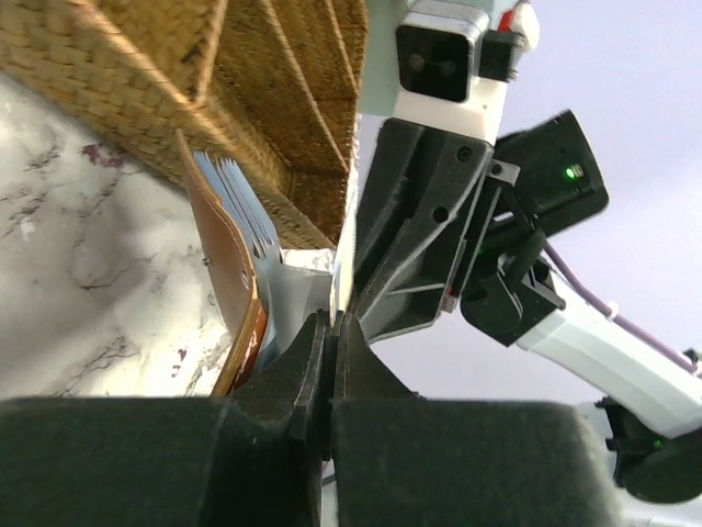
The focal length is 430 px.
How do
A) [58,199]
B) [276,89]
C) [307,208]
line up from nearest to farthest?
[58,199], [276,89], [307,208]

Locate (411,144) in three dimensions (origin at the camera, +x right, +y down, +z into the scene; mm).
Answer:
(29, -63, 218)

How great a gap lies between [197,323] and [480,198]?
20.0cm

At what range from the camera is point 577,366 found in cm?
35.8

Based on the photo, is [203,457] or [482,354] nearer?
[203,457]

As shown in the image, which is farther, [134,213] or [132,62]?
[134,213]

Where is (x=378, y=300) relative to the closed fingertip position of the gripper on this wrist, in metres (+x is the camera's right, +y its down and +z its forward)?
(0.017, -0.005, 0.043)

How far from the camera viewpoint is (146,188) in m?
0.23

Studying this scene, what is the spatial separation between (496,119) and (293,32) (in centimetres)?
21.1

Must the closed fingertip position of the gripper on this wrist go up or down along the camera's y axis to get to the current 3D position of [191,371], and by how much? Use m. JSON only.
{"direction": "down", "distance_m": 0.050}

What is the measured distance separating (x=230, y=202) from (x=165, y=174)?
10.3cm

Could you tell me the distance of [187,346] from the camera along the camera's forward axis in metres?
0.28

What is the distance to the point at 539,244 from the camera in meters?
0.30

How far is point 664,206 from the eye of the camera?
0.69m

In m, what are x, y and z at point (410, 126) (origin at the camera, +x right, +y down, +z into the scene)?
(0.029, -0.073, 0.220)

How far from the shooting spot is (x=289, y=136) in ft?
1.16

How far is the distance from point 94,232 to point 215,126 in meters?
0.08

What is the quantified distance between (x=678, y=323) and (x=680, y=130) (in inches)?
12.17

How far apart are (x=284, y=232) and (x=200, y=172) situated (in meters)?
0.18

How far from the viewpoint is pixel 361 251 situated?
203 millimetres

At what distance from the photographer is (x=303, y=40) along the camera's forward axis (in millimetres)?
361

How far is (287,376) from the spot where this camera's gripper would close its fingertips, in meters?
0.06

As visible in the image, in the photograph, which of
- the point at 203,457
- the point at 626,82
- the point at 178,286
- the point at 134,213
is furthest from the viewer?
the point at 626,82

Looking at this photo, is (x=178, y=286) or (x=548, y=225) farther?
(x=548, y=225)

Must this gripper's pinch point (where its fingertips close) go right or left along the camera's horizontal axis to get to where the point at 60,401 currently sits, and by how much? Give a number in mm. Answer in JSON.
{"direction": "left", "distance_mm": 17}

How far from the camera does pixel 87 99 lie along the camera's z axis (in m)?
0.16

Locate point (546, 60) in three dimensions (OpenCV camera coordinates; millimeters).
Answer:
(316, -342, 701)
